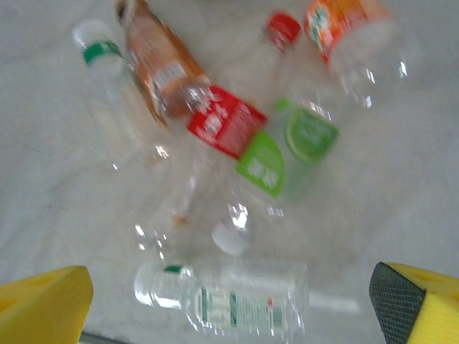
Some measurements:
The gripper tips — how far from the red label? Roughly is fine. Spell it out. Sixteen centimetres
